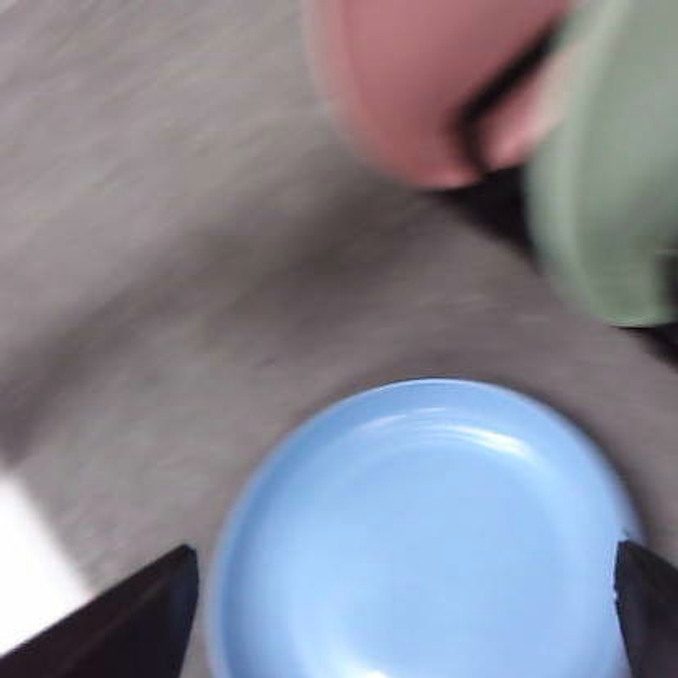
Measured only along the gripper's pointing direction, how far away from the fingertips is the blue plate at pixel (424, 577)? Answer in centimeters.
19.3 cm

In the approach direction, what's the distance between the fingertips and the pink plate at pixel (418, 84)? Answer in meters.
0.331 m

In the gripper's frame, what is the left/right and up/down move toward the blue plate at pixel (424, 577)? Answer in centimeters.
Right: 0.8 cm, down: 14.0 cm

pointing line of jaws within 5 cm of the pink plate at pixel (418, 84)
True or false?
False

